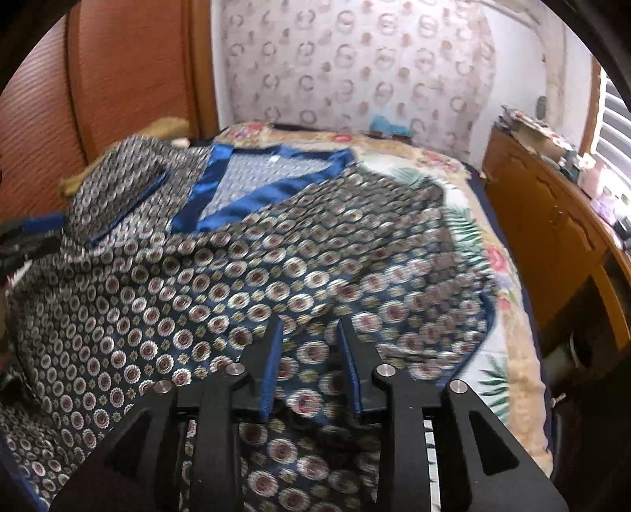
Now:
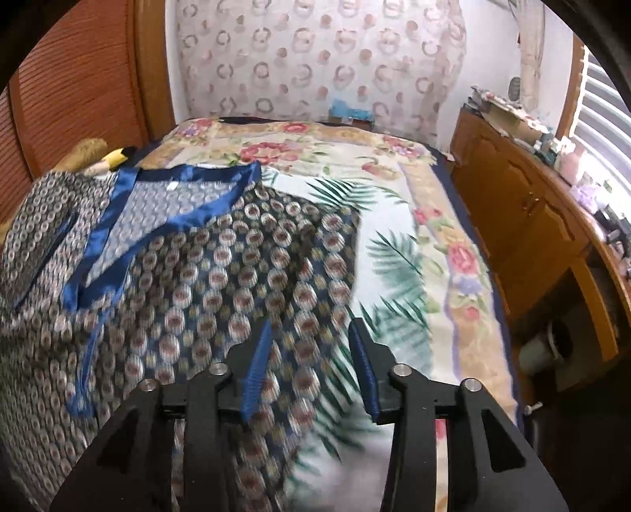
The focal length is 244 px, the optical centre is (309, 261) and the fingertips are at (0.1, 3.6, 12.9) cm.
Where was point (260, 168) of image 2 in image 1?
[352, 153]
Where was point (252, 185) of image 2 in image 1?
[352, 162]
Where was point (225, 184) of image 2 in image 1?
[325, 161]
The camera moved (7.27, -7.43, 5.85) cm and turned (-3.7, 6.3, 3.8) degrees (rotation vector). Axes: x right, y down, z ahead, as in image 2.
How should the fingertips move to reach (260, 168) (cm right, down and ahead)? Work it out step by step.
Same point in image 1: (352, 153)
Lens distortion: too large to triangulate
Depth ~ 26.2 cm
Right of the camera ~ -5.6 cm
Down from the camera ~ -10.7 cm
From the fingertips = (right, down, depth) - fingertips = (-5.6, -10.7, 26.2) - (0.1, 3.6, 12.9) = (-5.7, -14.3, 13.3) cm
Between the fingers? no
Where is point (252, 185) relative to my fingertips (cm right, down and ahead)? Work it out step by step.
Same point in image 1: (352, 162)
Lens distortion: too large to triangulate
Depth ~ 23.7 cm
Right of the camera ~ -5.8 cm
Down from the camera ~ -7.8 cm
From the fingertips = (right, down, depth) - fingertips = (-5.8, -7.8, 23.7) - (0.1, 3.6, 12.9) = (-5.9, -11.4, 10.8) cm
Between the fingers? no
